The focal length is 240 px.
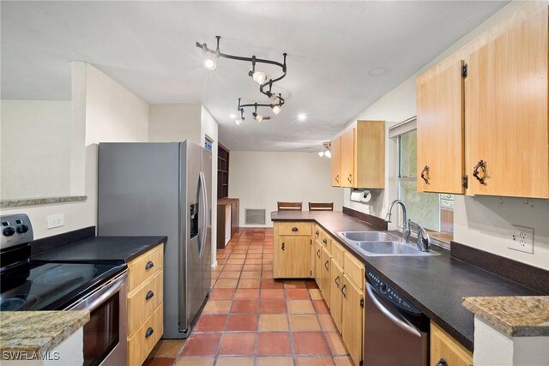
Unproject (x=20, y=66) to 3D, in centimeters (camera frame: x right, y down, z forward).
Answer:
(-222, -102, 205)

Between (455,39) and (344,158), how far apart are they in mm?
1575

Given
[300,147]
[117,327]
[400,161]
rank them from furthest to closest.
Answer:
[300,147] > [400,161] > [117,327]

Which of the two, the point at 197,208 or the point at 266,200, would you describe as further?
the point at 266,200

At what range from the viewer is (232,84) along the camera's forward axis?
2.40 meters

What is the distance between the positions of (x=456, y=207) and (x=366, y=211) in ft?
5.00

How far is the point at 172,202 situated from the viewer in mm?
2033

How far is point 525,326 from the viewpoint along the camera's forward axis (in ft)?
1.79

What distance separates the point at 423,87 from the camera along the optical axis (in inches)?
55.1

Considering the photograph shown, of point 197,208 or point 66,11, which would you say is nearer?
point 66,11

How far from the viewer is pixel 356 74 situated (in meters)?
2.17

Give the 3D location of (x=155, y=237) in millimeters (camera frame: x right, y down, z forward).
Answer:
(-1016, 462, 2012)

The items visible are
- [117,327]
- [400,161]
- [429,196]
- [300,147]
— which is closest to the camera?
[117,327]

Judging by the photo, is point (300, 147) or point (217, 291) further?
point (300, 147)

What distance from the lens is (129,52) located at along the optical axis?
184cm

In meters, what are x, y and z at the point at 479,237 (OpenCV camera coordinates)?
(1.22, 0.32, 1.40)

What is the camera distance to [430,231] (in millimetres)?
2082

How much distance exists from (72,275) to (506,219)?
230 centimetres

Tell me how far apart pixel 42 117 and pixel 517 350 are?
4.10 metres

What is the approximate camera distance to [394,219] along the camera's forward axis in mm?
2527

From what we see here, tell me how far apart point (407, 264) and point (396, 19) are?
58.3 inches

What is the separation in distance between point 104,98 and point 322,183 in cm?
612

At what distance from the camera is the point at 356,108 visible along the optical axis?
3.18 metres
